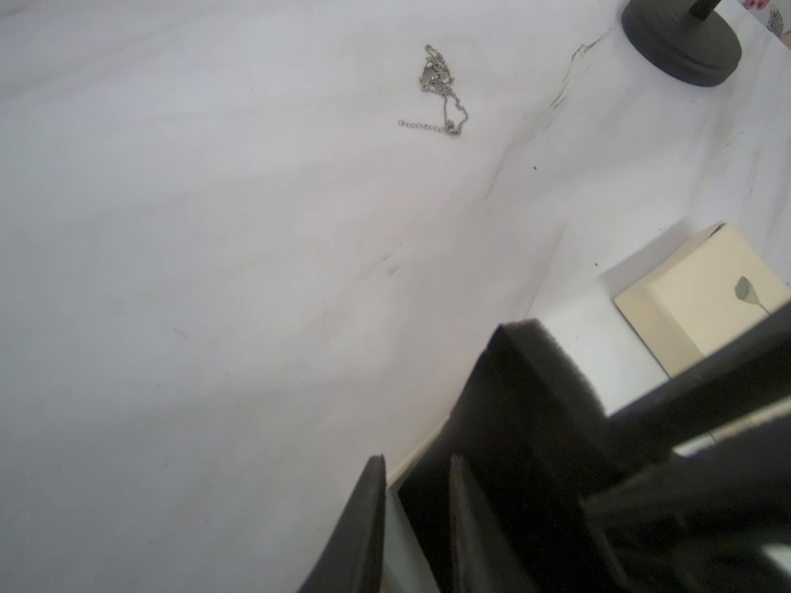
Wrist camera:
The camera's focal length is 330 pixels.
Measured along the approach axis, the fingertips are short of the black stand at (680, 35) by 0.292 m.
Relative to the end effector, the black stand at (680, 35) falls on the right.
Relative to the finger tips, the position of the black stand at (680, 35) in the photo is higher.
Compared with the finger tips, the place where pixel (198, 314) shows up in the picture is higher.
